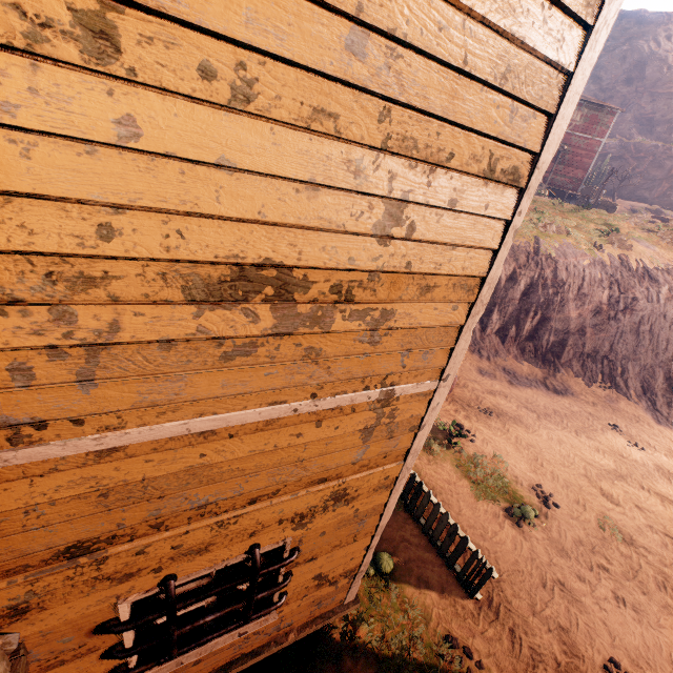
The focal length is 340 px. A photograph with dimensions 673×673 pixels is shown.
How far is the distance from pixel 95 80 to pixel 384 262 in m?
1.53

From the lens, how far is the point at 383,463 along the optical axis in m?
3.40

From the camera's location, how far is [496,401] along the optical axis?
12.5m

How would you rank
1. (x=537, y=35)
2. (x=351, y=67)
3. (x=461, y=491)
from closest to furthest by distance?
(x=351, y=67) → (x=537, y=35) → (x=461, y=491)

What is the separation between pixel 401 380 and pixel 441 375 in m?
0.46

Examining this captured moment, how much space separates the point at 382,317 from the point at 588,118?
1409 inches

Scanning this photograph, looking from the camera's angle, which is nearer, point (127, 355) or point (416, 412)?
point (127, 355)

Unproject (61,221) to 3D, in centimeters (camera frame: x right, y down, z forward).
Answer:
(-106, -44, 129)

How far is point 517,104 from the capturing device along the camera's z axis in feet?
6.47

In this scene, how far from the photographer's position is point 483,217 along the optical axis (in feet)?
7.54

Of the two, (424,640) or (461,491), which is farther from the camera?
(461,491)

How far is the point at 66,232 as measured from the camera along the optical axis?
4.32 feet

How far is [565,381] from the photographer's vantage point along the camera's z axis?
14.8 metres

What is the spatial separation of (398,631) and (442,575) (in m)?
1.42

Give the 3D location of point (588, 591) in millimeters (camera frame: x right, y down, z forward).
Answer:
(5137, 5201, 6863)

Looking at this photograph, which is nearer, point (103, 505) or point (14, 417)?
point (14, 417)

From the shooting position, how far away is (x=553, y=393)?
13.9 meters

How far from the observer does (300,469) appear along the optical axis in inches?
110

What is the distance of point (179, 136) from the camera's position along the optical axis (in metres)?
1.32

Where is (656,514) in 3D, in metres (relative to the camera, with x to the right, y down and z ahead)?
(8.69, 4.84, 9.13)

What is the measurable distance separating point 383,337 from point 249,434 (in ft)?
3.81

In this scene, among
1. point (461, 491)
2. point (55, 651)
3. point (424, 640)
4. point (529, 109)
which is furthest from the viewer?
point (461, 491)

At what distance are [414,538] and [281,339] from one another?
6867 millimetres
